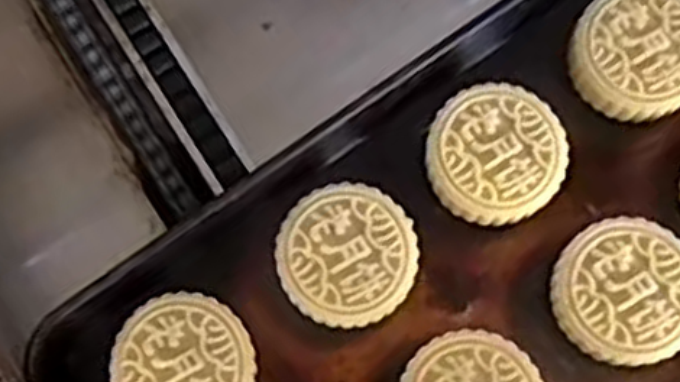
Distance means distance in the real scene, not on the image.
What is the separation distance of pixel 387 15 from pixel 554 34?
10.0 cm

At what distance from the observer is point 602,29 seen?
525 mm

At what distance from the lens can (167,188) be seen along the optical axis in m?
0.534

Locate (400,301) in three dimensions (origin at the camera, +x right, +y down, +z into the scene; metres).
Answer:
(0.030, 0.056, 0.488)

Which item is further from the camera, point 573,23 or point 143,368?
point 573,23

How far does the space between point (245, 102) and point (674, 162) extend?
0.781 feet

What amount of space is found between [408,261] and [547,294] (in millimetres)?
79

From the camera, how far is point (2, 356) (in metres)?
0.467

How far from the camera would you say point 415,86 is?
534 mm

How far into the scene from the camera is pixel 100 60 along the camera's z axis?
549mm

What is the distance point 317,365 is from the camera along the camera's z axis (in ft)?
1.645

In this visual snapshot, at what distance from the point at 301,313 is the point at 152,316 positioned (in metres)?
0.075

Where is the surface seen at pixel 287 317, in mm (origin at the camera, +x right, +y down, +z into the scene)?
(-27, 66, 501)

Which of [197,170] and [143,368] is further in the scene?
[197,170]

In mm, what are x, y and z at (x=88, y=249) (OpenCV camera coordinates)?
(-141, 33, 539)

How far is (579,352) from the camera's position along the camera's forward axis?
19.76 inches

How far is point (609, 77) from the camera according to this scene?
517 mm

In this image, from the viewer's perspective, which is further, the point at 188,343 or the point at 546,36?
the point at 546,36

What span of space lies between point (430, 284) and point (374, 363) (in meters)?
0.052

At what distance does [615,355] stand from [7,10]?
0.409m

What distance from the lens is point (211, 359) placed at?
477 mm
